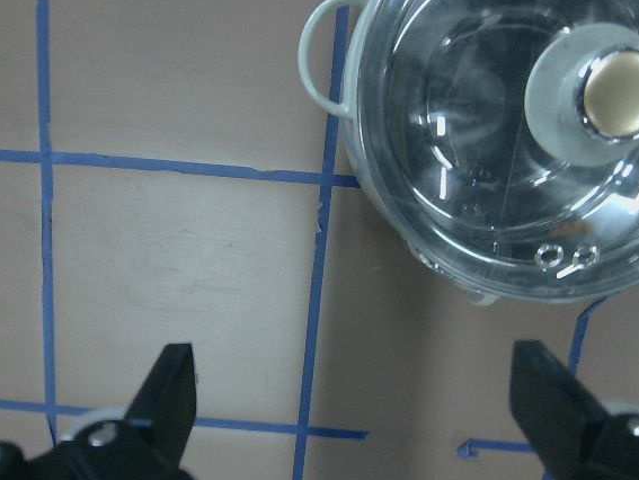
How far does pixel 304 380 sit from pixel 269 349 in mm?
43

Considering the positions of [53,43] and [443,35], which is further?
[53,43]

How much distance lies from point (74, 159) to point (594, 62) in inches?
15.24

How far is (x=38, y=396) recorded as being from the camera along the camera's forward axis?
0.490m

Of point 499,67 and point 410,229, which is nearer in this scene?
point 410,229

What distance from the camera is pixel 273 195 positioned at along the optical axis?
1.466 feet

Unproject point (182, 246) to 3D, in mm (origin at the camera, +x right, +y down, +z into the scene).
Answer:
(-119, 5, 457)

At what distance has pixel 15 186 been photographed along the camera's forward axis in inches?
17.51

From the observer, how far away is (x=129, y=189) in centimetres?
44.6

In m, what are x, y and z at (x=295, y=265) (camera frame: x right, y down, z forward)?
(-0.021, 0.022, 0.461)

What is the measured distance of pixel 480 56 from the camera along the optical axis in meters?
0.374

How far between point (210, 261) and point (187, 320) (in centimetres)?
5.9

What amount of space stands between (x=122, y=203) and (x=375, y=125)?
24.7 cm

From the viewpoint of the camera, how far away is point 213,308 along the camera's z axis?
0.470 m

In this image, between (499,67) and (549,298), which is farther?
(499,67)

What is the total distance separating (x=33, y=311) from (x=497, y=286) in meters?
0.396

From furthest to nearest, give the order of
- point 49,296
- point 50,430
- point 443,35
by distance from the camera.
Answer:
point 50,430
point 49,296
point 443,35

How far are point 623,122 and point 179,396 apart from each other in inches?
8.91

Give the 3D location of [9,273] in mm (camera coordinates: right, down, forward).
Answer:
(-274, 29, 463)

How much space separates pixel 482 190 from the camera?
39.1 centimetres

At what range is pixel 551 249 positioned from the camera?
335mm

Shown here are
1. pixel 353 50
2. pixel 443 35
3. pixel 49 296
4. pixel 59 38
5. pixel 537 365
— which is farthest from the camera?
pixel 49 296

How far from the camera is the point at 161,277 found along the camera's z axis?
46.4 centimetres
